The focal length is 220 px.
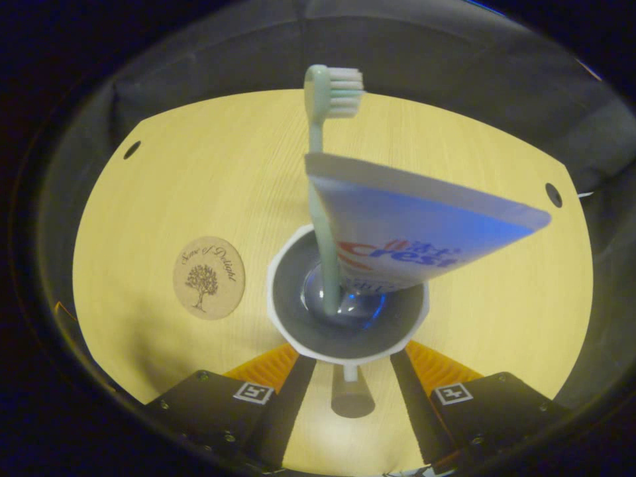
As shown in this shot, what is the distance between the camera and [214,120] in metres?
0.27

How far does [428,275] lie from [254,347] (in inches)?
7.08

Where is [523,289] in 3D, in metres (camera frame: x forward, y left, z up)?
(0.158, -0.241, -0.069)

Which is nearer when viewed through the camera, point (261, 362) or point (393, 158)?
point (261, 362)

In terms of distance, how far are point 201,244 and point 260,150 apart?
139 millimetres

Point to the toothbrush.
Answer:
(324,240)

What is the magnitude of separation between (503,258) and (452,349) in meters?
0.13

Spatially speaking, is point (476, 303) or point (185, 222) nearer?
point (476, 303)

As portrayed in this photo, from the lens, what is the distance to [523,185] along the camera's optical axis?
20.1cm

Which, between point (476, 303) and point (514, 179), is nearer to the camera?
point (476, 303)

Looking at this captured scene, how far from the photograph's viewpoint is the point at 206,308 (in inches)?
7.09

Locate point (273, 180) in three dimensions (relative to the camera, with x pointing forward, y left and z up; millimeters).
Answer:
(220, 50, 70)

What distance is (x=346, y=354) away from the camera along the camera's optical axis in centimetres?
8.6

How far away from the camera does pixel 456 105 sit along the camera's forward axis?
10.51 inches

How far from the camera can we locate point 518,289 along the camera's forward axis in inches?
6.29

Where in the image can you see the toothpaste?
[410,225]

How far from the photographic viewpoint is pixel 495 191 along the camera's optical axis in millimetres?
201

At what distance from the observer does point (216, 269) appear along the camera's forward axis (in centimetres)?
19.1

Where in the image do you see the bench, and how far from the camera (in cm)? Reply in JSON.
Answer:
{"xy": [482, 298], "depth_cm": 16.4}

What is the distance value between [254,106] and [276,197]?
0.21 m

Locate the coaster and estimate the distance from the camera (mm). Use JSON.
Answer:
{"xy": [209, 277], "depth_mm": 188}

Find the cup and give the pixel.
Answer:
(347, 334)
